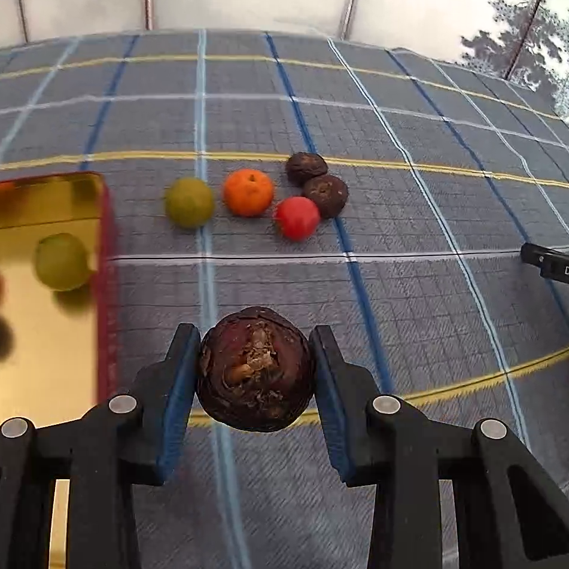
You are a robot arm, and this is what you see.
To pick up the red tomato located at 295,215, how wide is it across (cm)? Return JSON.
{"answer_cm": 3.1}
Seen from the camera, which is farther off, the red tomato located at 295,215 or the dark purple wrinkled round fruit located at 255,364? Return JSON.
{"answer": "red tomato"}
